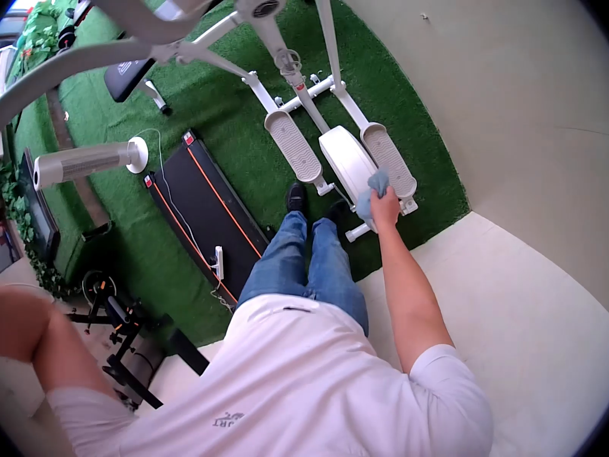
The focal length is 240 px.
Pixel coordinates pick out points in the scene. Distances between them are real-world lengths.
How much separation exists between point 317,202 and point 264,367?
1125 millimetres

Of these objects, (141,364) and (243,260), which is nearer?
(243,260)

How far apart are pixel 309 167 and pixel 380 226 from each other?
0.56 meters

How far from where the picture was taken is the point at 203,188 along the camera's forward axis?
1258mm

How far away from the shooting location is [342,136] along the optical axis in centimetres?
83.4

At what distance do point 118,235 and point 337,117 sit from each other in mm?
1881

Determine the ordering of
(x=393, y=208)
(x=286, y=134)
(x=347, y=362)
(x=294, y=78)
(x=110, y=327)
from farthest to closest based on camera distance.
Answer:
(x=110, y=327), (x=286, y=134), (x=294, y=78), (x=393, y=208), (x=347, y=362)

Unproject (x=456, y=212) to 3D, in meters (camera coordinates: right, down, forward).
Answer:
(0.987, -0.097, 1.291)

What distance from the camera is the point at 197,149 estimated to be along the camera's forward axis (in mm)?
1206

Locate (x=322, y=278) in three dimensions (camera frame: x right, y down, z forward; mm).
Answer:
(59, 158, 735)

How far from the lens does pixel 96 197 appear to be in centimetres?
138.5

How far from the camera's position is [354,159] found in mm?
766

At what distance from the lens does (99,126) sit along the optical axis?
1.22 m

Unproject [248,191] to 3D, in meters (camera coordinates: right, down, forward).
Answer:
(-0.333, -0.218, 1.354)

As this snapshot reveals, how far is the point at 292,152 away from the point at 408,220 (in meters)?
0.84

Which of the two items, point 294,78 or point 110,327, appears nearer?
point 294,78

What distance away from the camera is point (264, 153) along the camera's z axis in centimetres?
126.2

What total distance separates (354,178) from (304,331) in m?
0.56

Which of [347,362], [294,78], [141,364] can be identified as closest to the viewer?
[347,362]

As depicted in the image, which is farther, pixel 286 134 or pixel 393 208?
pixel 286 134

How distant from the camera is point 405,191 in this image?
1.00 m

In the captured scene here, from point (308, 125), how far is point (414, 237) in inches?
36.02

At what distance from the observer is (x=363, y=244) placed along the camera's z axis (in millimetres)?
1357
